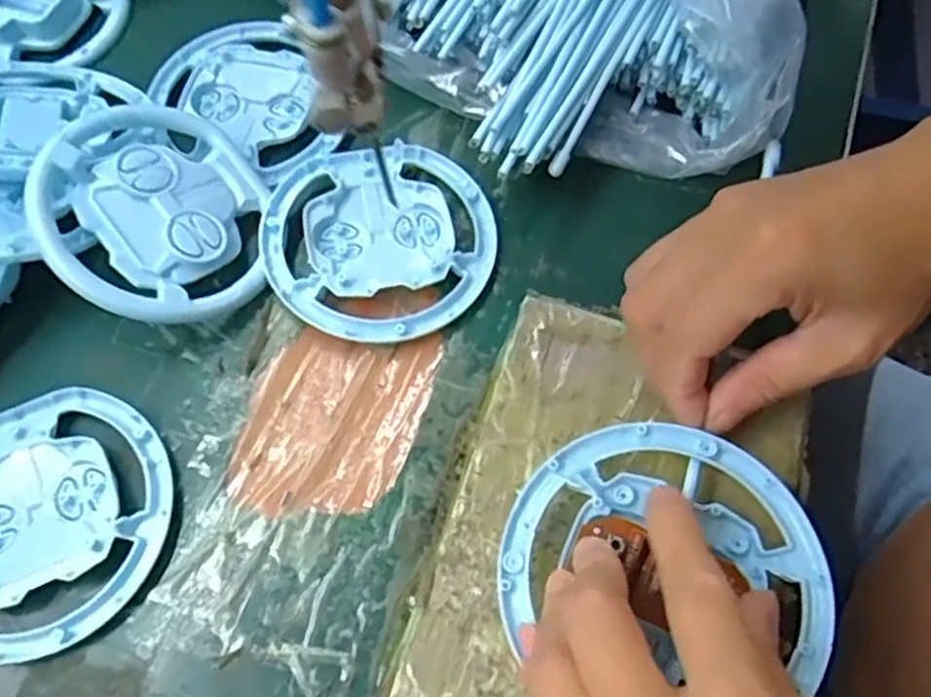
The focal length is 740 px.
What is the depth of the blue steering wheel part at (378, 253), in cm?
34.4
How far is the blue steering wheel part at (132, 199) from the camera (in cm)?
32.5
